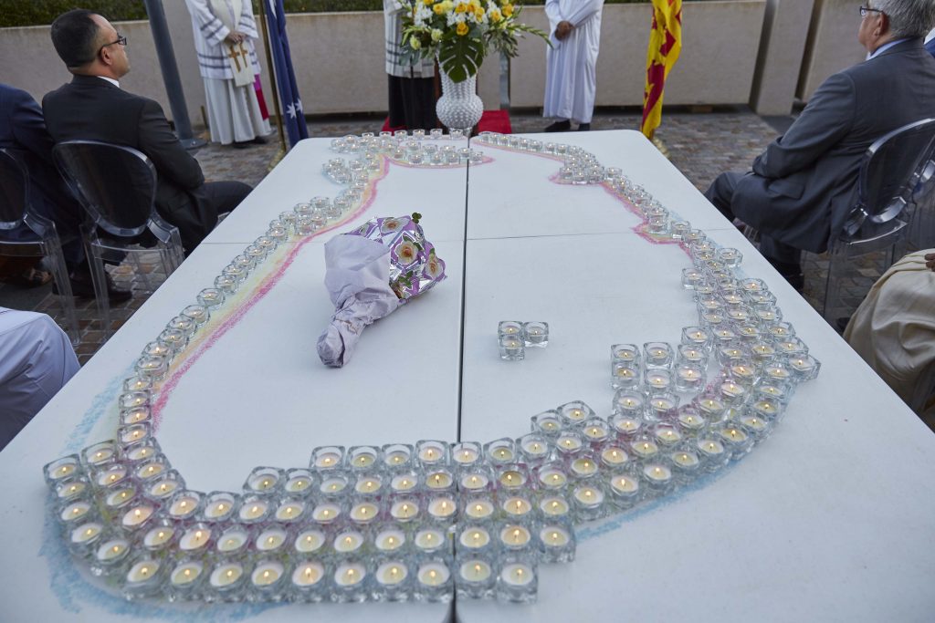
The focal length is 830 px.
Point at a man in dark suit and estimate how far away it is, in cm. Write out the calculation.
Location: (130, 123)
Opposite edges: (51, 28), (212, 228)
Apparent size = sqrt((212 - 51)**2 + (228 - 28)**2) = 257 px
Real size ~ 90.7 cm
Distance = focal length * real size / apparent size = 830 * 90.7 / 257 = 292.9 cm
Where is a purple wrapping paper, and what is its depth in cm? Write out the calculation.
Location: (374, 279)
Opposite edges: (318, 354), (417, 214)
Apparent size = sqrt((417 - 318)**2 + (354 - 214)**2) = 171 px
Real size ~ 41.1 cm
Distance = focal length * real size / apparent size = 830 * 41.1 / 171 = 199.5 cm
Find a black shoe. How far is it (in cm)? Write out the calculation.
Location: (88, 287)
Opposite edges: (52, 285), (131, 295)
Apparent size = sqrt((131 - 52)**2 + (295 - 285)**2) = 80 px
Real size ~ 33.4 cm
Distance = focal length * real size / apparent size = 830 * 33.4 / 80 = 346.5 cm
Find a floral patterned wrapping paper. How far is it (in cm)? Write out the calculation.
Location: (405, 254)
Opposite edges: (381, 218), (429, 287)
Apparent size = sqrt((429 - 381)**2 + (287 - 218)**2) = 84 px
Real size ~ 21.0 cm
Distance = focal length * real size / apparent size = 830 * 21.0 / 84 = 207.5 cm
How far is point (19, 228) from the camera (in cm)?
304.0
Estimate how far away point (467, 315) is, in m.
2.05
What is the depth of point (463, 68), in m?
3.47
